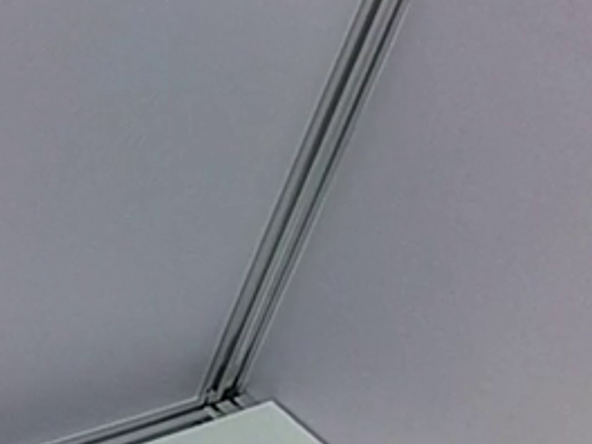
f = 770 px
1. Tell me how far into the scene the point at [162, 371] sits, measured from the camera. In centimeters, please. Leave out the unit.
79.2
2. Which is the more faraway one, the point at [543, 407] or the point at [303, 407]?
point at [303, 407]
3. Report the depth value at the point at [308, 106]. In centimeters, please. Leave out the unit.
74.6
